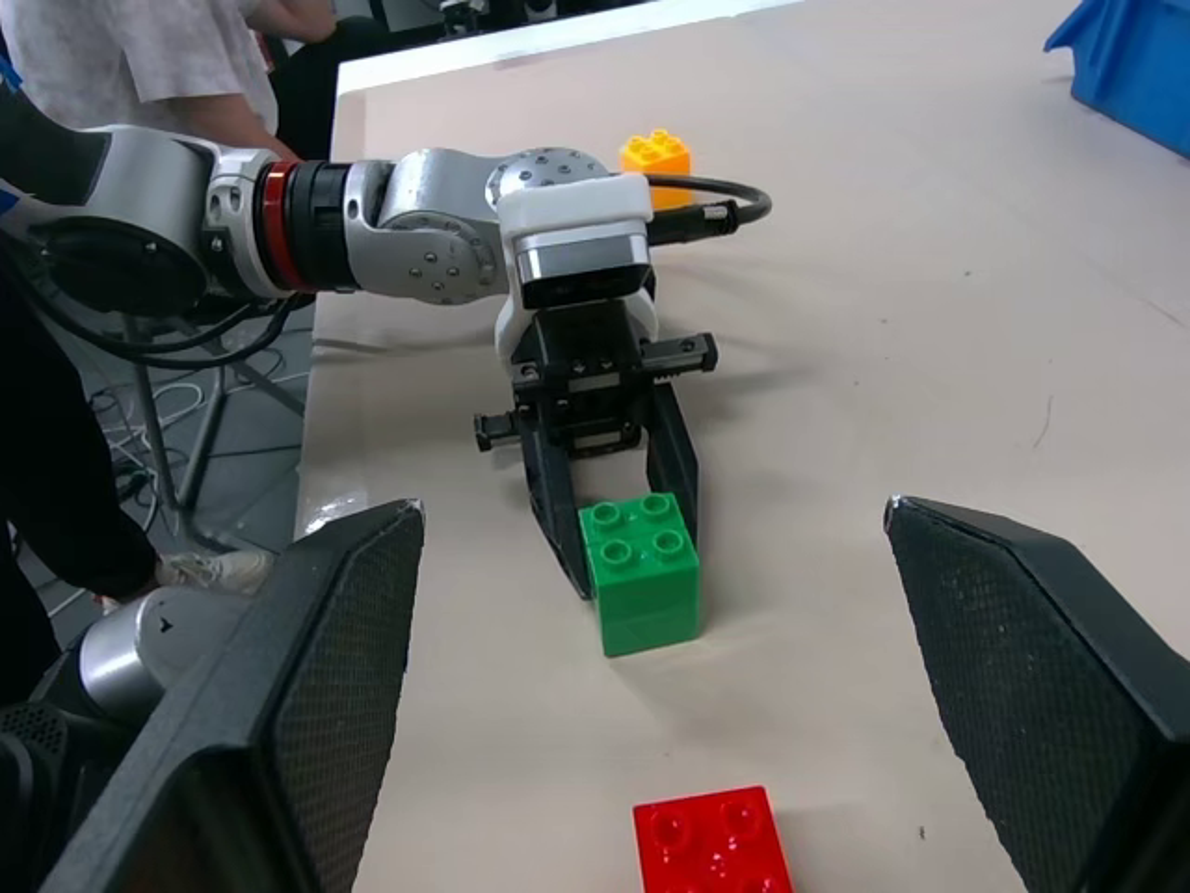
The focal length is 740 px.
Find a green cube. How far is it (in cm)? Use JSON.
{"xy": [642, 559], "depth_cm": 21.8}
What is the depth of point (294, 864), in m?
0.062
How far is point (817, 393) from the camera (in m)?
0.313
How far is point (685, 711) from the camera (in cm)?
21.9
